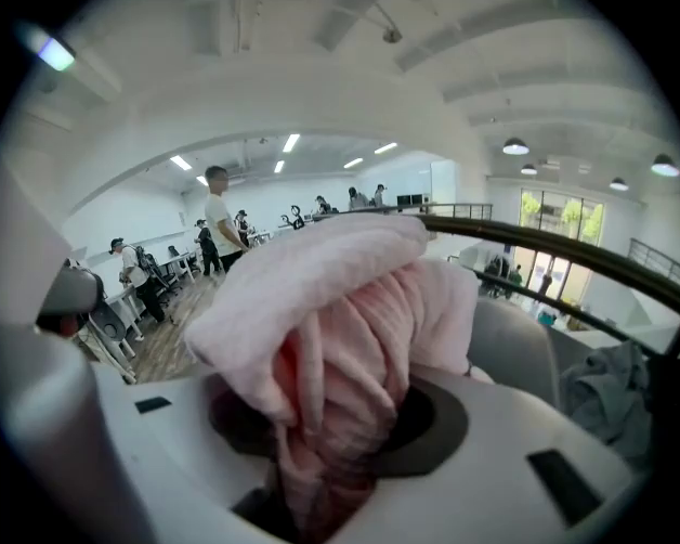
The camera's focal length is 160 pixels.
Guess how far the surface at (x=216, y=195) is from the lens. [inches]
51.1 in
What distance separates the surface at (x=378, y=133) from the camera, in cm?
203.7 cm
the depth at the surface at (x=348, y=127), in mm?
1798 mm
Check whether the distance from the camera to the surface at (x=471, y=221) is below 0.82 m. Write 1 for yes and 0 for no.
1
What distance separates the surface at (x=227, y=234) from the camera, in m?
1.365 m
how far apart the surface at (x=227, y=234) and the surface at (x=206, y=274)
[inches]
153.3 in
